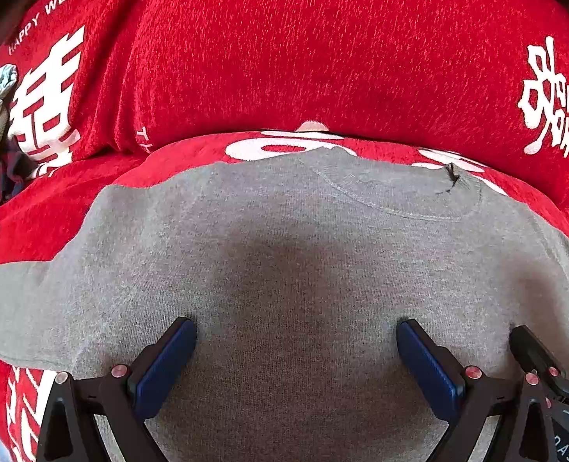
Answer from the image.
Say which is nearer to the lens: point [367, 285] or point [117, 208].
point [367, 285]

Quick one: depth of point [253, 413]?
0.077m

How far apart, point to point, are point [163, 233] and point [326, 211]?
0.107m

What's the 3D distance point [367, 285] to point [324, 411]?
0.067m

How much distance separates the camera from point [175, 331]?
0.087m

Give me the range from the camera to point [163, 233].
0.143m

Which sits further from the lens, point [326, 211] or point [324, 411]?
point [326, 211]

